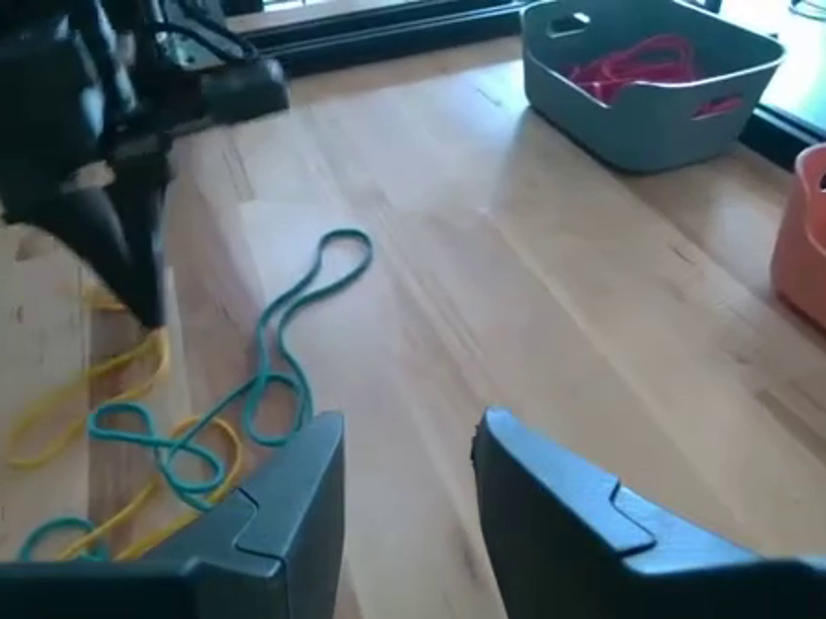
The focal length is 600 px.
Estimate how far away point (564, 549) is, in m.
0.069
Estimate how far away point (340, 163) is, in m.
0.398
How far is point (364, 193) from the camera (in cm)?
37.0
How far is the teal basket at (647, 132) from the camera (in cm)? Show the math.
True span ≈ 14.5 cm
Opposite edges: (525, 86), (765, 86)
Span in the image = 765 - 525 = 240 px
Distance from the camera = focal length · true span / span in the image = 600 · 14.5 / 240 = 36.2 cm
